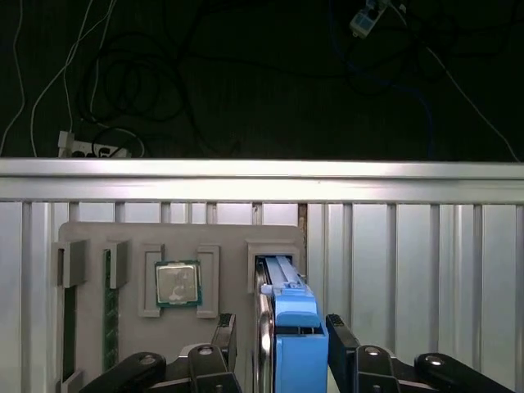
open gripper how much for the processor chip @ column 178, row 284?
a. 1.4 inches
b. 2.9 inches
a. 1.4 inches
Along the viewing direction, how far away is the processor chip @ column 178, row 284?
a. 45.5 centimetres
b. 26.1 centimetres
b. 26.1 centimetres
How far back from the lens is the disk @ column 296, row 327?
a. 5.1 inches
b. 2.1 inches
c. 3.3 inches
a. 5.1 inches
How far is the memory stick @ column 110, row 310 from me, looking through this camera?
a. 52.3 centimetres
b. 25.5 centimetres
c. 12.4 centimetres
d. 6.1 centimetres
b. 25.5 centimetres
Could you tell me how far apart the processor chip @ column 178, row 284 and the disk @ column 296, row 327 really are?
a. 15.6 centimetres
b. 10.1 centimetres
a. 15.6 centimetres
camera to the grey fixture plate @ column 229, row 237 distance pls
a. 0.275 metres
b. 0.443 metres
a. 0.275 metres
